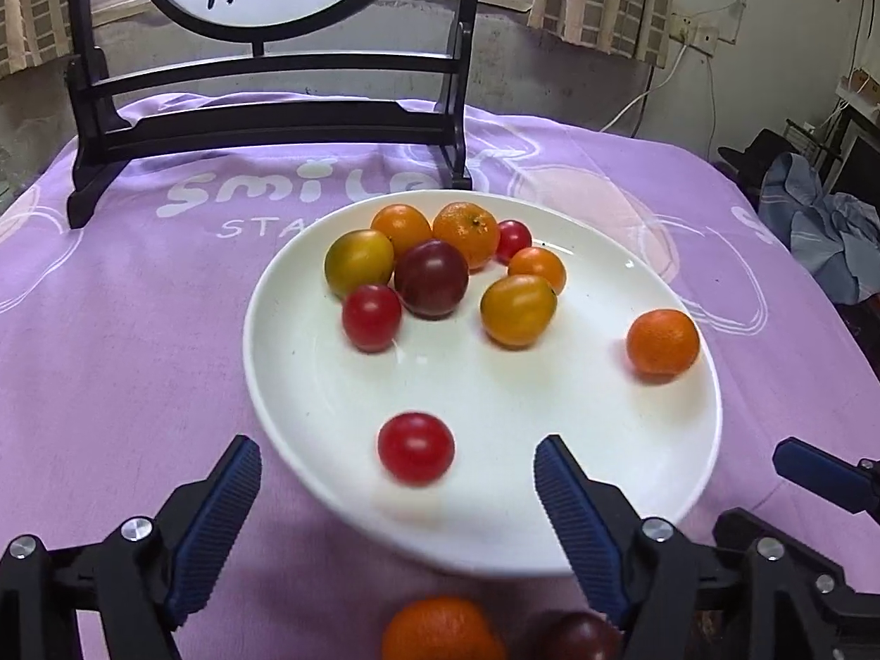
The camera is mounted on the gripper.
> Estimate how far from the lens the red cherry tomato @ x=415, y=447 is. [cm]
Approx. 15.9 cm.
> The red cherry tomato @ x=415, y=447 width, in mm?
Approx. 30 mm.
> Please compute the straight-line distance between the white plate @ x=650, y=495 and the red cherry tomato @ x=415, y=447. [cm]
Approx. 11.4 cm.
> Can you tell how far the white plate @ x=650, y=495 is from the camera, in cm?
Approx. 16.4 cm.
